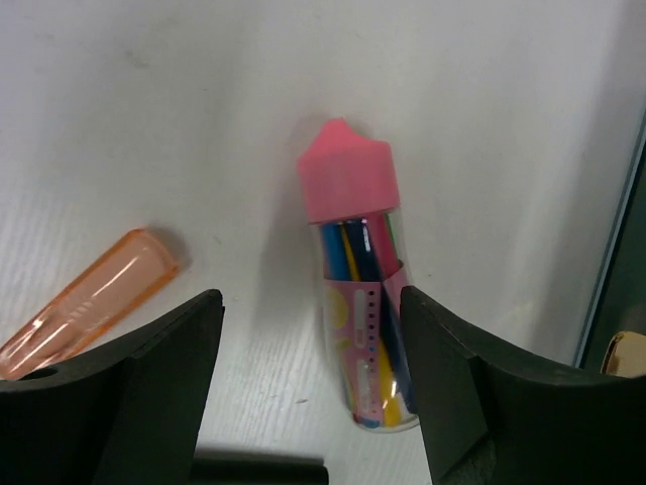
Estimate the distance from the camera to the point at 529,95.
A: 0.215 m
B: 0.350 m
C: 0.132 m

A

Estimate the distance from the camera to the point at 578,132.
A: 0.224 m
B: 0.033 m
C: 0.062 m
D: 0.118 m

A

What is the depth value of the point at 300,416?
A: 0.204 m
B: 0.433 m
C: 0.919 m

A

